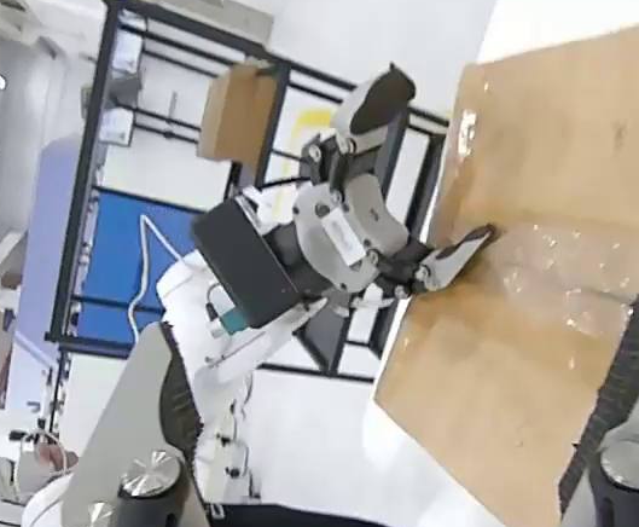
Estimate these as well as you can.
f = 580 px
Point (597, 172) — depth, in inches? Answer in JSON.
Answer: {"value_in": 10.2}
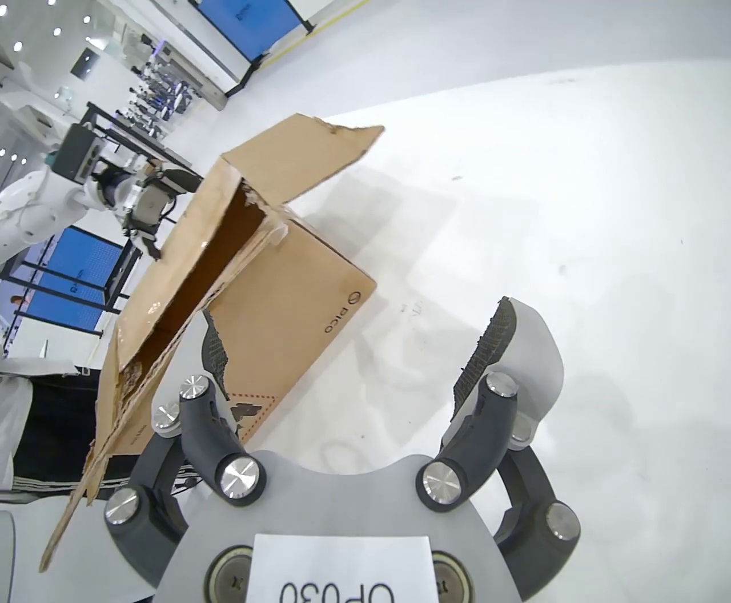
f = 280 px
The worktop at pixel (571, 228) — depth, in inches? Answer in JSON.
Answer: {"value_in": 8.9}
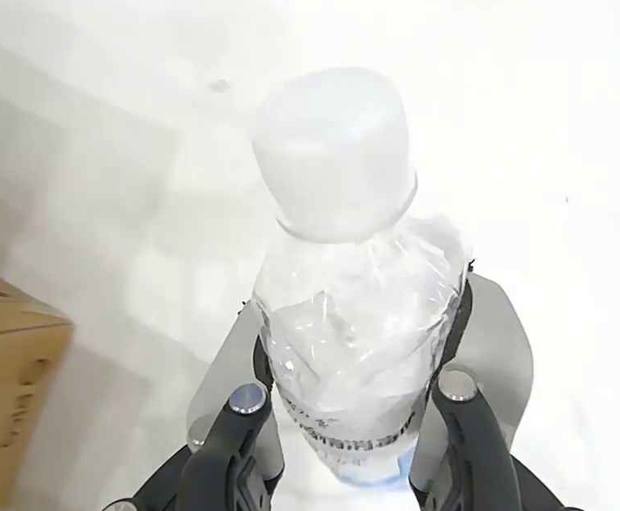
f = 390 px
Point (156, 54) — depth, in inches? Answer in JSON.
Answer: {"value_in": 9.9}
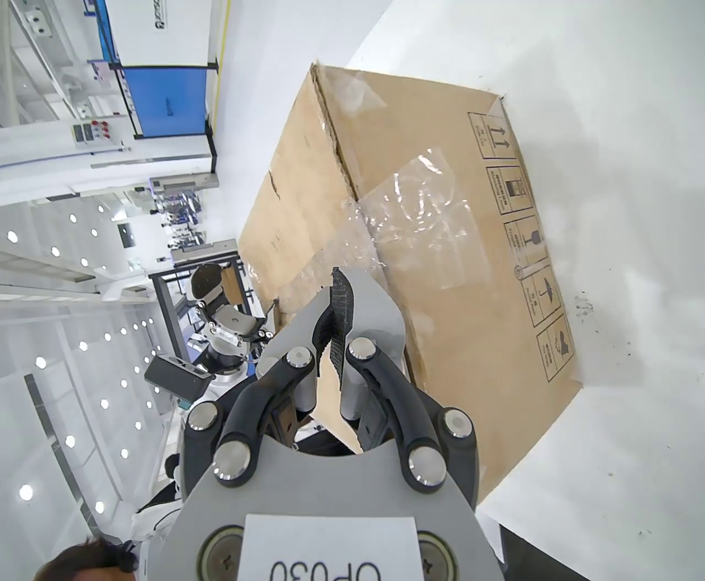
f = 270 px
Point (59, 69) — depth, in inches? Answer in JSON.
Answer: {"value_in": 113.6}
